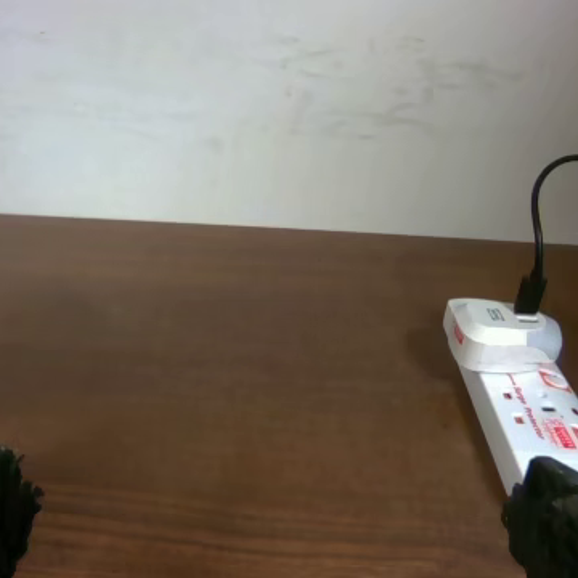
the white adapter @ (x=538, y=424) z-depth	0.312 m
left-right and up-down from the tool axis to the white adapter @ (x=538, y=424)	Right: 0.158 m, down: 0.134 m
